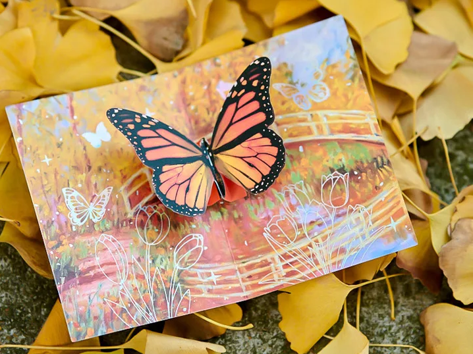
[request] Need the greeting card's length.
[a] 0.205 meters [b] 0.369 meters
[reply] [a] 0.205 meters
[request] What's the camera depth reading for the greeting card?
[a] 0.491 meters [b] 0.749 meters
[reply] [a] 0.491 meters
